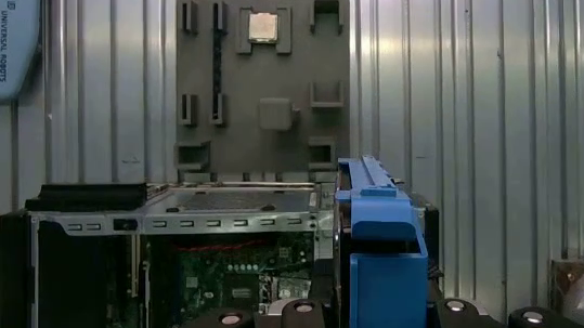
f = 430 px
- the small square silver chip distance from lens: 509mm
- the small square silver chip grasp width: 32mm
